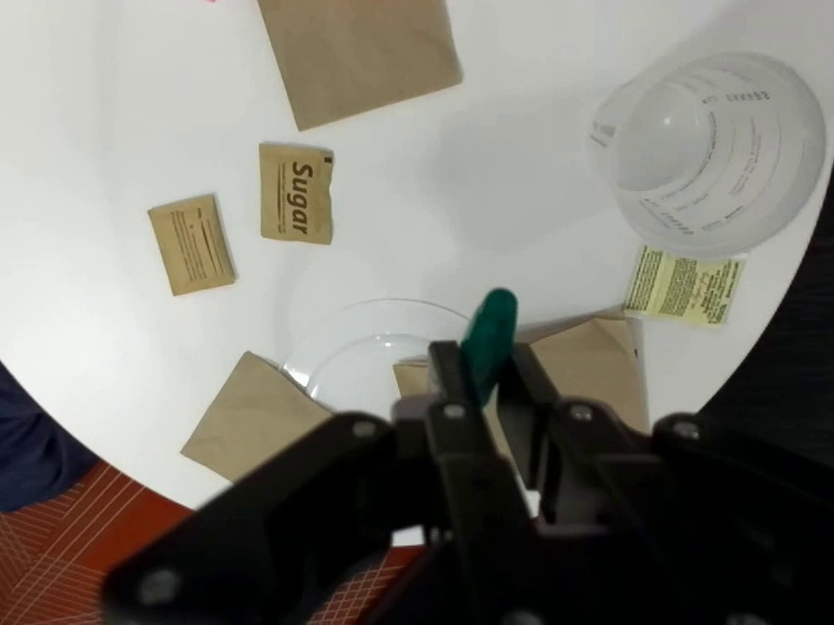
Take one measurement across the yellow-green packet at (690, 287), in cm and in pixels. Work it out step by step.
Real span ~ 6.5 cm
Edge pixels: (632, 279), (733, 294)
Span in pixels = sqrt((733 - 632)**2 + (294 - 279)**2) = 102 px
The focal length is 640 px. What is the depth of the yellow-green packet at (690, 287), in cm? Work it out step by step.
Distance from the camera = focal length * real span / span in pixels = 640 * 6.5 / 102 = 40.8 cm
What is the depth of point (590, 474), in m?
0.103
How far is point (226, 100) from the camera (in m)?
0.407
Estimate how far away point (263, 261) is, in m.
0.441
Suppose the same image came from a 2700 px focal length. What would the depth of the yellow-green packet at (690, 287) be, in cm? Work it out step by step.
Distance from the camera = focal length * real span / span in pixels = 2700 * 6.5 / 102 = 172.1 cm
